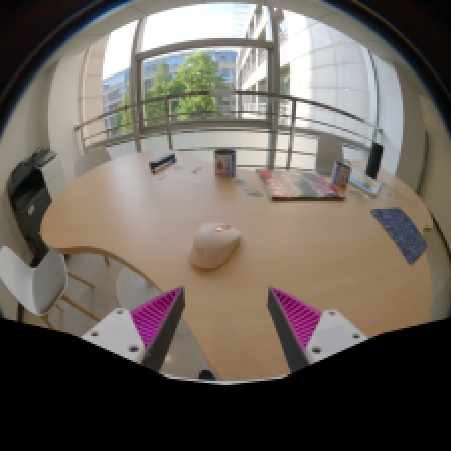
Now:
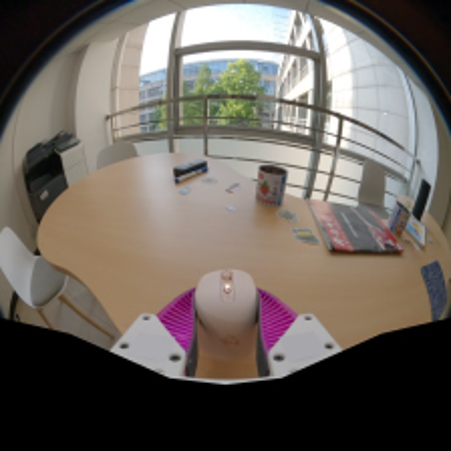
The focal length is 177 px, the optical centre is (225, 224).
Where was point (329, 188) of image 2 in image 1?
[289, 164]
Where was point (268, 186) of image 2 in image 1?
[222, 163]
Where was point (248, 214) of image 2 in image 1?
[210, 185]
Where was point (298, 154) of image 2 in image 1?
[257, 137]
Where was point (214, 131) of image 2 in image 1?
[176, 127]
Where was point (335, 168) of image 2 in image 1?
[292, 145]
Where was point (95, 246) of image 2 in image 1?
[102, 224]
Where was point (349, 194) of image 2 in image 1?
[307, 166]
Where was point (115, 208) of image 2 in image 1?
[109, 198]
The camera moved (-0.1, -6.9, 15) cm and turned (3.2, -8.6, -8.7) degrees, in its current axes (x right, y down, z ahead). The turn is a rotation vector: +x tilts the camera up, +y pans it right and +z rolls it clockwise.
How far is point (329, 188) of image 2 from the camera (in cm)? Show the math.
In image 1: (289, 164)
Lens distortion: too large to triangulate
Depth ≈ 157.9 cm
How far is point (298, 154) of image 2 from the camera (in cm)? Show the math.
In image 1: (257, 137)
Lens distortion: too large to triangulate
Depth ≈ 154.8 cm
